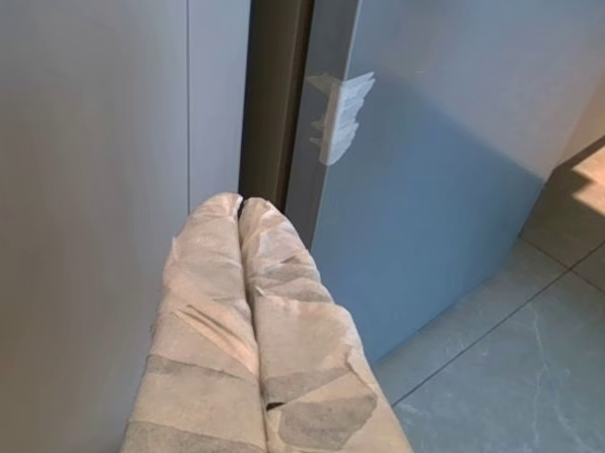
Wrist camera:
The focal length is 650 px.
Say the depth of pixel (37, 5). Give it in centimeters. Somewhere near 41.9 cm.
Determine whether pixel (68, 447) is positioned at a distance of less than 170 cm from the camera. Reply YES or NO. YES
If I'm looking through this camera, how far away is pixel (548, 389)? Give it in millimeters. 1206 mm, roughly.
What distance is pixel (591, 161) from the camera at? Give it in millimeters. About 1671 mm.
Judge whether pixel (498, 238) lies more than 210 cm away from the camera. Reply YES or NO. NO
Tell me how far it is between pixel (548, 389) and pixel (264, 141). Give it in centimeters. It's about 77.6 cm.
